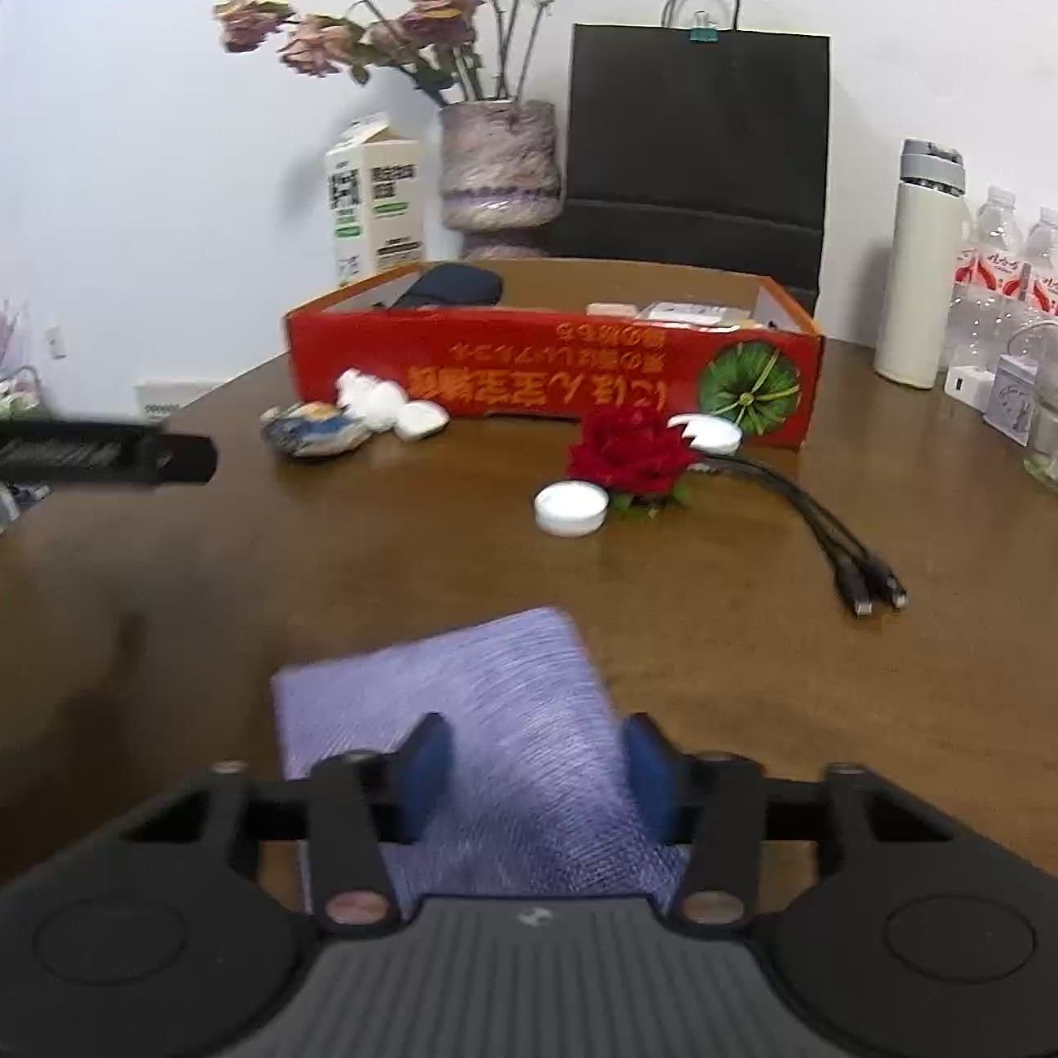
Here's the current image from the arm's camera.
<question>Order the brown counter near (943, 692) and the red box by distance to the camera: which is closest? Tell me briefly.</question>
<answer>The brown counter, it seems.</answer>
<question>Order the white flask and the white round lid by distance to the camera: which is closest? Tell me briefly.</question>
<answer>The white round lid, it seems.</answer>
<question>How wide is the white round lid, so I know how far to open the claw? A rough figure will do. Tell me briefly.</question>
<answer>Probably around 0.03 meters.</answer>
